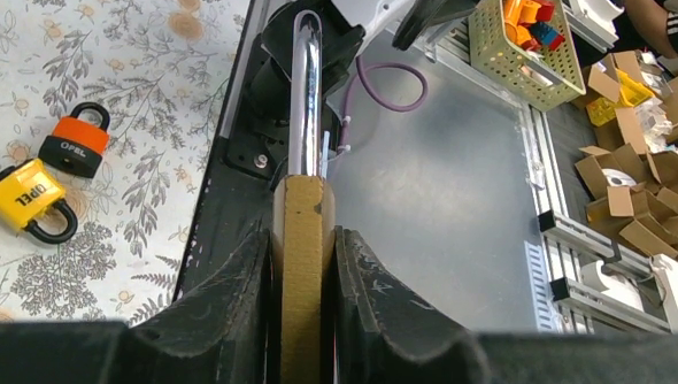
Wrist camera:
Can you estimate how far pixel x=395, y=265 is from pixel x=189, y=255?
Options: 23.8 cm | 13.4 cm | 42.3 cm

23.8 cm

Can you estimate how far pixel x=18, y=221 is from pixel x=309, y=55?
Options: 31.8 cm | 18.8 cm

31.8 cm

Can you estimate how far pixel x=441, y=112 is from pixel x=68, y=288?
Options: 30.7 cm | 56.8 cm | 16.6 cm

56.8 cm

Quick one: depth of pixel x=18, y=221?
Options: 17.1 cm | 34.7 cm

34.7 cm

Tell me: pixel x=441, y=112 or pixel x=395, y=265, which is nearer the camera?
Options: pixel x=395, y=265 | pixel x=441, y=112

pixel x=395, y=265

